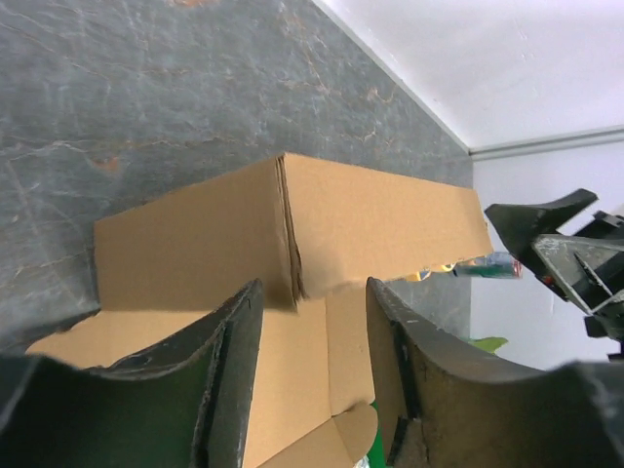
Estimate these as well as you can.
<question>Judging from the image, how far is the point at (536, 93) from the point at (107, 328)?
A. 76.8 cm
B. 36.4 cm
C. 162.0 cm</question>
<answer>A</answer>
<question>Depth of the point at (107, 328) from the viewer?
A. 42.7 cm
B. 26.5 cm</question>
<answer>B</answer>
<question>Between the point at (536, 93) and the point at (306, 254), what's closest to the camera?
A. the point at (306, 254)
B. the point at (536, 93)</question>
<answer>A</answer>
<question>How far is the point at (241, 394) from where the picture was taken?
A. 10.1 cm
B. 5.2 cm
C. 1.4 cm
D. 2.7 cm</question>
<answer>A</answer>
<question>Is the point at (456, 134) out past 40 cm from the camera?
A. Yes
B. No</question>
<answer>A</answer>
